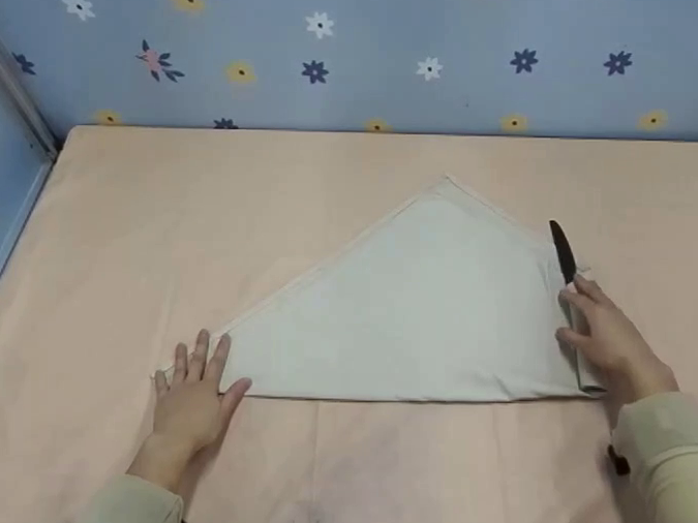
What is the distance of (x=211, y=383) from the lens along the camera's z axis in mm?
617

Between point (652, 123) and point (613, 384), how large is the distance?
456 mm

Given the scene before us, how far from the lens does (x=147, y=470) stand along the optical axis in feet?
1.621

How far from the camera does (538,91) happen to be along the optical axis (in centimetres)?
78.5

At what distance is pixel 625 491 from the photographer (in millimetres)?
543

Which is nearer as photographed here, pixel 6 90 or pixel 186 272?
pixel 186 272

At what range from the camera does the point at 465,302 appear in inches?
26.05

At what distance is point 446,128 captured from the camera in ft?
2.778

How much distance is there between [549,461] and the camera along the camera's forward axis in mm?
565

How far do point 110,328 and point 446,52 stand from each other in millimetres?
569

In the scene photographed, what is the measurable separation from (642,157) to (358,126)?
1.447 feet

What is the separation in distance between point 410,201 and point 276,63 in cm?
27.3

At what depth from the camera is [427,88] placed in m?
0.791

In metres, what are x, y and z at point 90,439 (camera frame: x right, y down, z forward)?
(-0.275, 0.191, 0.607)

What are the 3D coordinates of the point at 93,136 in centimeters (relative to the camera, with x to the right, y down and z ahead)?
(-39.4, -19.5, 87.3)

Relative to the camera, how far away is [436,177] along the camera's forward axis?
0.794m

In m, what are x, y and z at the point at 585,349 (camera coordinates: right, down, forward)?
(0.262, 0.097, 0.585)

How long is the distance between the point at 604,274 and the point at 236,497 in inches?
20.49

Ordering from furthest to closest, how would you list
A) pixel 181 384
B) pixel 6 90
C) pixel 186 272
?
pixel 6 90
pixel 186 272
pixel 181 384

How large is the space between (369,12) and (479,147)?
26.3 cm

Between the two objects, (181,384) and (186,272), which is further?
(186,272)

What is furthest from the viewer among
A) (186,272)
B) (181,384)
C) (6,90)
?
(6,90)
